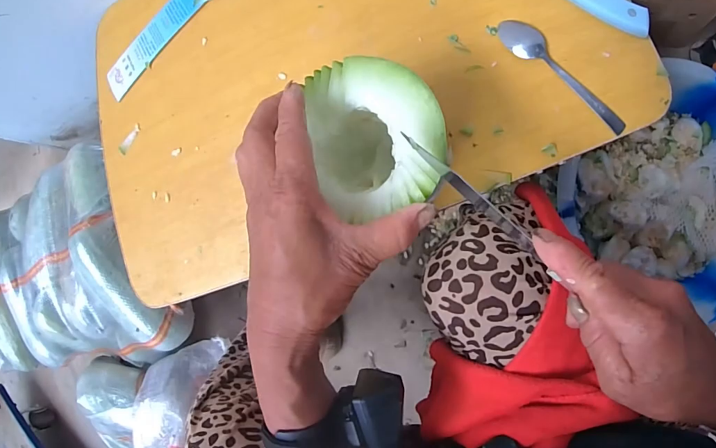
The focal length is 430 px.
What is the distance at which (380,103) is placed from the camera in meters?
0.262

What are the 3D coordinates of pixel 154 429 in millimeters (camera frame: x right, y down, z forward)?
(-335, 332, 570)

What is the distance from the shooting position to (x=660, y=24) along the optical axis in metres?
0.450

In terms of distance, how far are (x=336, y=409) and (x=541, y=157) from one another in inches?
9.93

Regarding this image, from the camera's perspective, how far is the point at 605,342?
0.637 feet

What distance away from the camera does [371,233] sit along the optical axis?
0.236 m

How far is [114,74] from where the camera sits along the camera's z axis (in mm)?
450

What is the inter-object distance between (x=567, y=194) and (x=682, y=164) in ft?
0.730

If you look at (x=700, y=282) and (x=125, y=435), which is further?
(x=125, y=435)

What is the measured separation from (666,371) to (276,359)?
20.3 cm

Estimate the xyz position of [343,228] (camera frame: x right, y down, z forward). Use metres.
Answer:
(-0.008, 0.002, 0.234)

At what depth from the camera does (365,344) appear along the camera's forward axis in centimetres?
69.5

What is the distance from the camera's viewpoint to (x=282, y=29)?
0.392 meters

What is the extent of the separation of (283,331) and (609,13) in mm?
353

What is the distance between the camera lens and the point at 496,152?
0.340m

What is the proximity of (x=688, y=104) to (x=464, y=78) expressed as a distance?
0.436m

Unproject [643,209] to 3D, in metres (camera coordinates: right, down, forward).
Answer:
(0.389, -0.010, 0.493)

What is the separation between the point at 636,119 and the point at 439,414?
0.995 feet

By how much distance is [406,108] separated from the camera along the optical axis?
0.253m
